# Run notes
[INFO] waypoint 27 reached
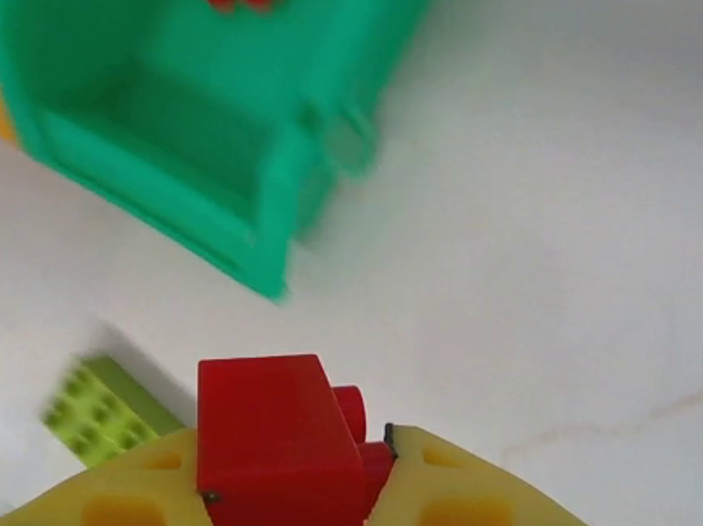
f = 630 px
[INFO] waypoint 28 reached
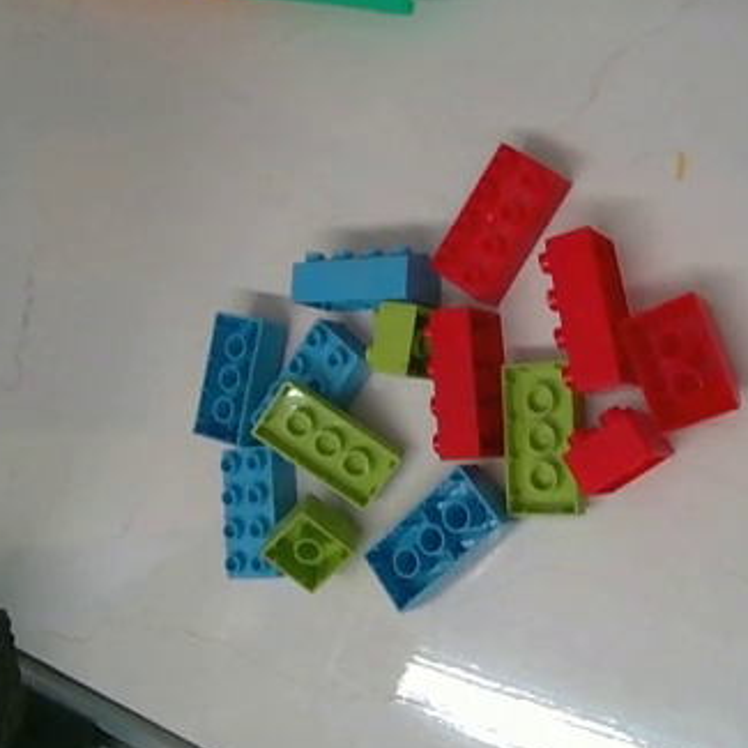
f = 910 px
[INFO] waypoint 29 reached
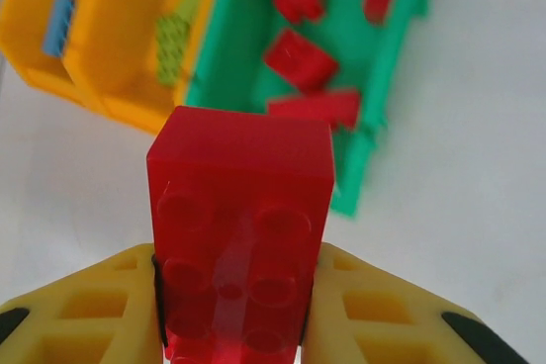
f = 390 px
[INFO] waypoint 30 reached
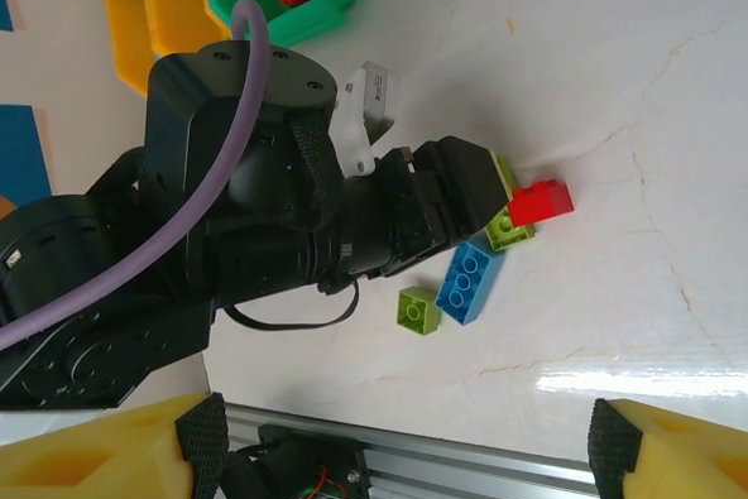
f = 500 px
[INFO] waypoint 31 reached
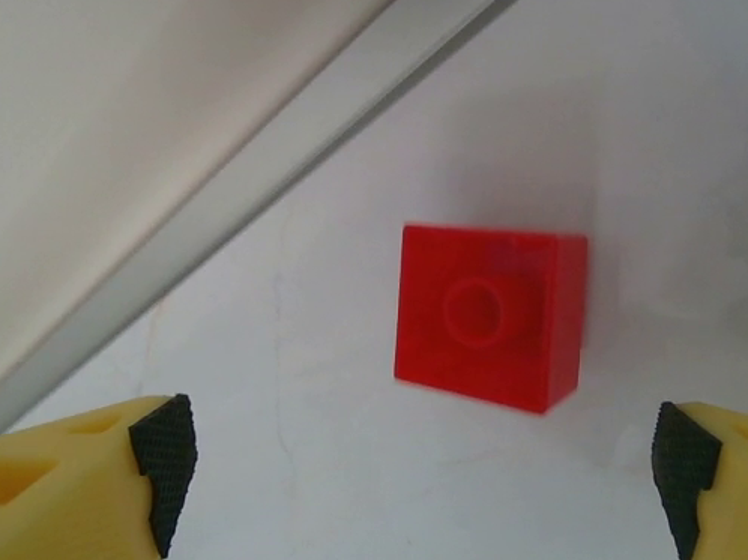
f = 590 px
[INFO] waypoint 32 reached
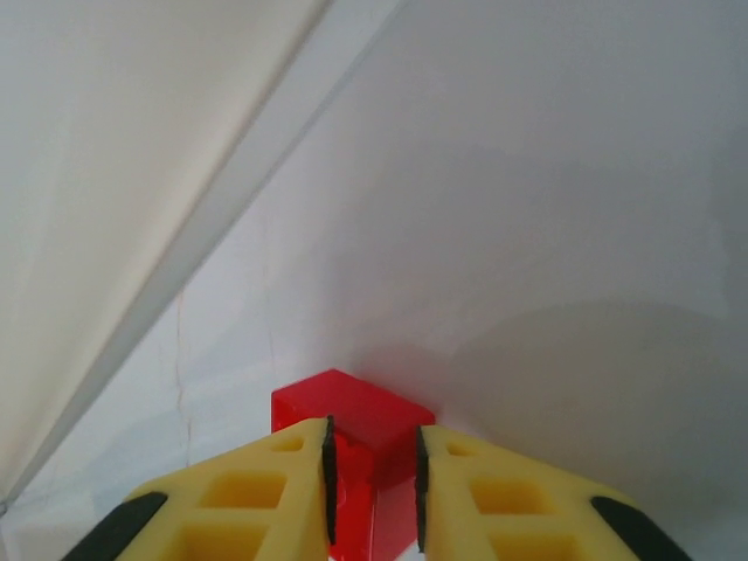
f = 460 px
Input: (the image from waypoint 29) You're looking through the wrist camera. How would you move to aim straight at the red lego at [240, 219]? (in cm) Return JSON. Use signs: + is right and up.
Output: {"right_cm": 0.1, "up_cm": 2.8}
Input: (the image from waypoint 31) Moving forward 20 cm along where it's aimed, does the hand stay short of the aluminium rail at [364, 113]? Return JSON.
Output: {"answer": false}
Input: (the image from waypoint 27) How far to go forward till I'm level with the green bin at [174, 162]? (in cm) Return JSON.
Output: {"answer_cm": 14.3}
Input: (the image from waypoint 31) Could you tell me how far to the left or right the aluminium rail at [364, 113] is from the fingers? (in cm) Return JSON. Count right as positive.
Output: {"right_cm": -1.7}
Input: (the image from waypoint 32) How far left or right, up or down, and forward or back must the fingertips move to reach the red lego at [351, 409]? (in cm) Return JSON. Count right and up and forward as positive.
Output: {"right_cm": -0.6, "up_cm": 0.0, "forward_cm": 1.0}
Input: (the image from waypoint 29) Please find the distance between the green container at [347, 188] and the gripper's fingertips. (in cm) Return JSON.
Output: {"answer_cm": 15.0}
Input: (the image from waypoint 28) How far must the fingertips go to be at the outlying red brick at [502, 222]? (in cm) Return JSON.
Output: {"answer_cm": 30.8}
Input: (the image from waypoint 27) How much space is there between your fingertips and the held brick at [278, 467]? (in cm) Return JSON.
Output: {"answer_cm": 2.3}
